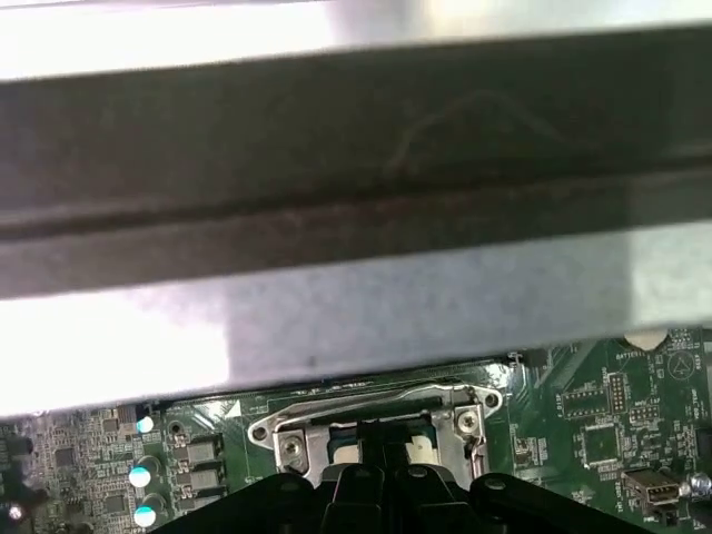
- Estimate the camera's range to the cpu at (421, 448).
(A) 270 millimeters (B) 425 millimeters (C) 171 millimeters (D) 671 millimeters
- (C)
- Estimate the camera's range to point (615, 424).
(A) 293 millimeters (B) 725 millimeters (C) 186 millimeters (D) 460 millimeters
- (C)
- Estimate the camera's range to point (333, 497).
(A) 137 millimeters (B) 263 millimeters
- (A)
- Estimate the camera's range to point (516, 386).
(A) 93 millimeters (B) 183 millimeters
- (B)
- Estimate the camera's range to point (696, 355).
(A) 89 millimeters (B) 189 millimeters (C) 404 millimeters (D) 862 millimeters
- (B)
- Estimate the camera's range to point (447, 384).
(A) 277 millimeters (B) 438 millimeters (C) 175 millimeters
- (C)
